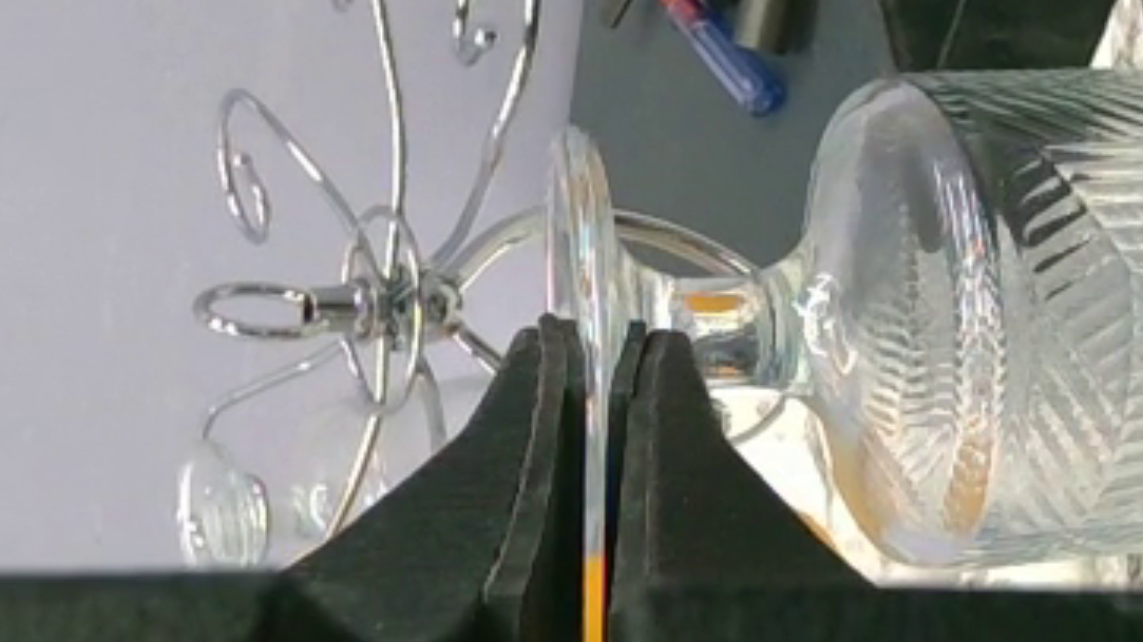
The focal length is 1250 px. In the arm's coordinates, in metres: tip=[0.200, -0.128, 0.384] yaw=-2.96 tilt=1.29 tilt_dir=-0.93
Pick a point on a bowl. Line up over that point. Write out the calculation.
Bowl: pixel (1071, 349)
Going straight down, the gripper lands at: (881, 368)
Error right in the image ≈ 0.022 m
Error up in the image ≈ 0.002 m
Image right, in the arm's axes = (cos(yaw), sin(yaw)) = (cos(-2.96), sin(-2.96)) = (-0.984, -0.181)
Image up, in the arm's axes = (-sin(yaw), cos(yaw)) = (0.181, -0.984)
Move = error right × image right + error up × image up = 0.022 × (-0.984, -0.181) + 0.002 × (0.181, -0.984) = (-0.021, -0.006) m
Goal = tip + move = (0.200, -0.128) + (-0.021, -0.006) = (0.179, -0.134) m
Length of the move = √((-0.021)² + (-0.006)²) = 0.022 m
Already lined up (within 0.02 m)? 0.022 ≥ 0.02, so no
